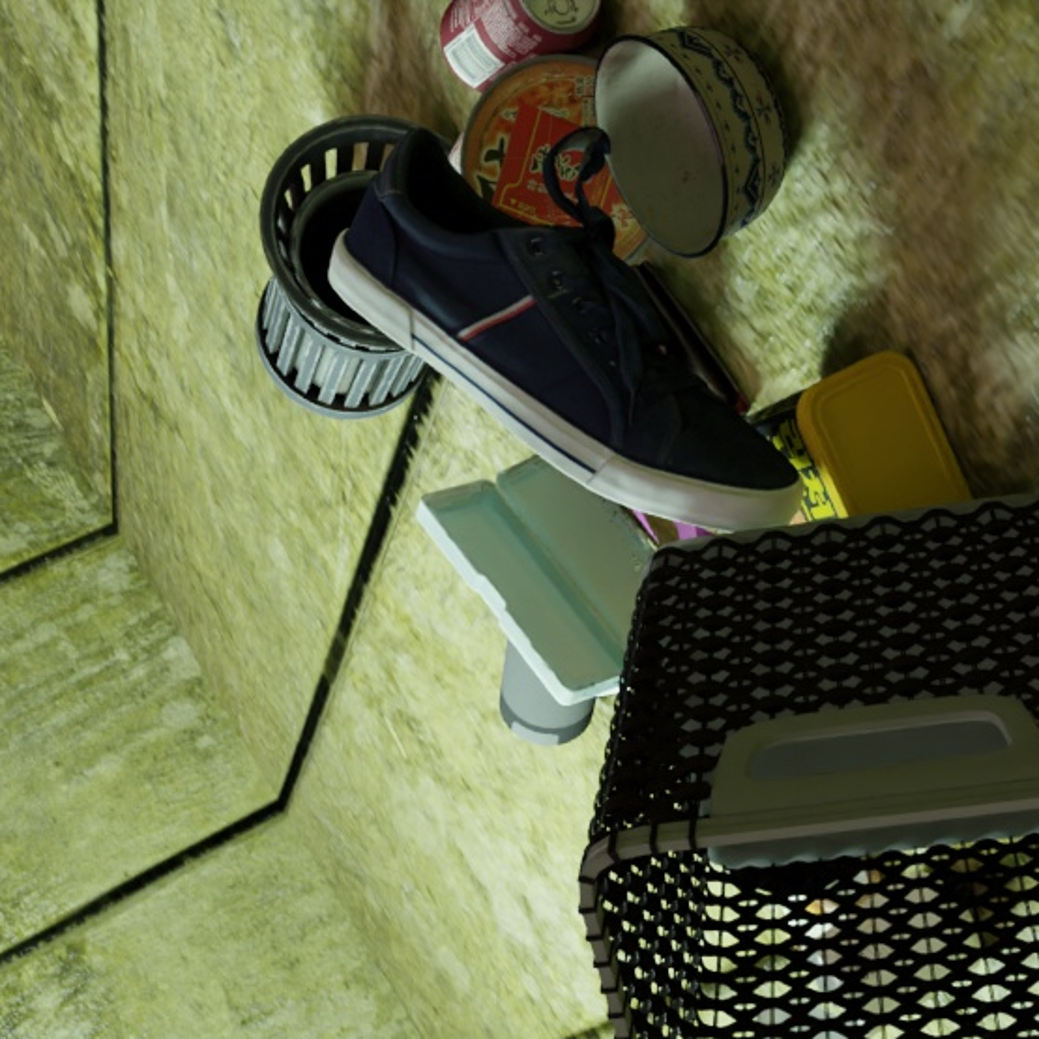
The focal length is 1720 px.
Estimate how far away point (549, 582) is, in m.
1.212
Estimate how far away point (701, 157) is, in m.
0.868
